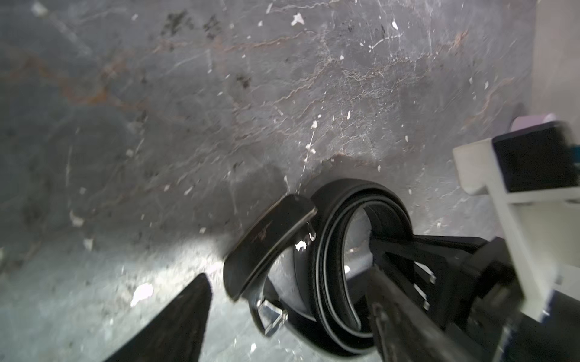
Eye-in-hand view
Could you estimate how far the coil @ (x=332, y=250) is from the camera? A rough figure will do.
About 14 cm

Looking at this photo, is the surface at (x=317, y=65) or the surface at (x=99, y=44) farther from where the picture was taken?
The surface at (x=317, y=65)

Would you say the surface at (x=405, y=55) or the surface at (x=276, y=28) is farther from the camera?
The surface at (x=405, y=55)

Is the surface at (x=256, y=36) more remote from the camera than the surface at (x=150, y=325)?
Yes

What distance separates the surface at (x=359, y=89) from the camera? A rough figure will do.
About 18 cm

How far is the coil @ (x=332, y=250) away from the surface at (x=276, y=28)? A rough figure will do.
About 15 cm

